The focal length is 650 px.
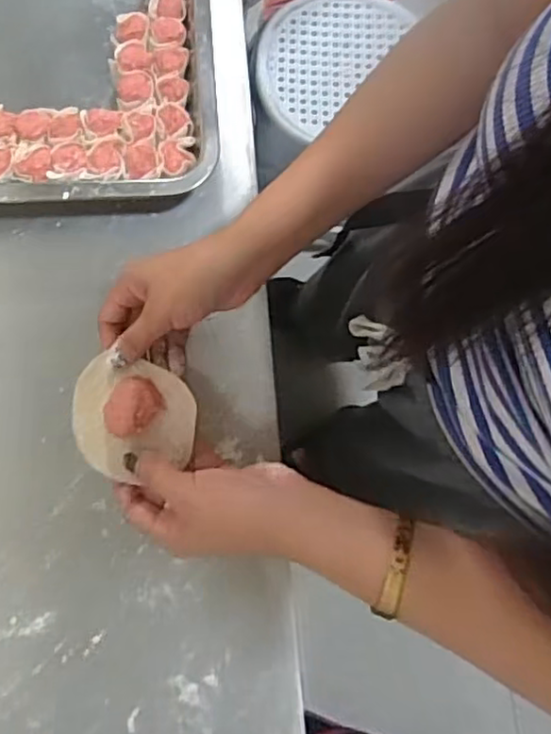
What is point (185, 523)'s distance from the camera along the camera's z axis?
0.436 meters

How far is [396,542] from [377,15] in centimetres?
80.4

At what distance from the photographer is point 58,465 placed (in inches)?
19.63

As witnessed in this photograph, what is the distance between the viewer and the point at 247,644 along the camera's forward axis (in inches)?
20.02

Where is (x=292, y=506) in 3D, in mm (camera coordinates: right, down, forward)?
(6, 72, 415)

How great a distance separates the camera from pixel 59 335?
0.505 meters

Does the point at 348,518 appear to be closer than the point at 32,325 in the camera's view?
Yes

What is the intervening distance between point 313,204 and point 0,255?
10.51 inches

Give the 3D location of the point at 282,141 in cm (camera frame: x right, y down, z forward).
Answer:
(0.7, -32.9, 90.6)

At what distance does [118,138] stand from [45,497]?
274 mm

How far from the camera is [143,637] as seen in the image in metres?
0.499

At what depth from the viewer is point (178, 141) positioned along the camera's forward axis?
495 mm

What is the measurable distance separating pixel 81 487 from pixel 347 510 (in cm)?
20.0

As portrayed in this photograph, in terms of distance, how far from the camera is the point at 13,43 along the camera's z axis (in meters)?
0.531

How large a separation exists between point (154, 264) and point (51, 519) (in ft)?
0.668

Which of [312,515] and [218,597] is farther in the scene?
[218,597]

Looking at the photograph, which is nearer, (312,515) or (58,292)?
(312,515)

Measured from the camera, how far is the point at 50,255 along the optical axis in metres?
0.507

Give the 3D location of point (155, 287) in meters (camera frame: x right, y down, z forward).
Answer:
(-0.081, -0.055, 0.422)

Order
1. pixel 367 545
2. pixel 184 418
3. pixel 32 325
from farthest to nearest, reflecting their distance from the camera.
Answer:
pixel 32 325 > pixel 184 418 > pixel 367 545

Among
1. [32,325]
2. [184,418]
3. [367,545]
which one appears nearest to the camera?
[367,545]

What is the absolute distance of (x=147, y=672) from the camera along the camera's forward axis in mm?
499

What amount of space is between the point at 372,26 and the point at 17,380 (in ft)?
2.438
